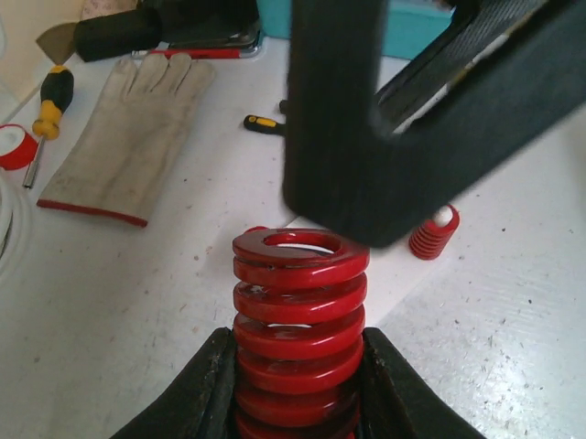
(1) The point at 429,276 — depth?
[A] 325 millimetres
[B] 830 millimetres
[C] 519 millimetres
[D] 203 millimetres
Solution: A
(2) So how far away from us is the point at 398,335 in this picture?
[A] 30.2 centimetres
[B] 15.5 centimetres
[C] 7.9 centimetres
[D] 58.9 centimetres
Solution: A
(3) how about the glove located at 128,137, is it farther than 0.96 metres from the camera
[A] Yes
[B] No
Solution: B
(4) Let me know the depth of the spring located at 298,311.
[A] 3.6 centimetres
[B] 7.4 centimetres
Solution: B
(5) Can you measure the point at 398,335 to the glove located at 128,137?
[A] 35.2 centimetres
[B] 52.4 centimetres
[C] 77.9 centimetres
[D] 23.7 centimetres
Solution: A
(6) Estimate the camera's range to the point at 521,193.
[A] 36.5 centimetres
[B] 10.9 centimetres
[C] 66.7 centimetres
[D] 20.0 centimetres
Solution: A
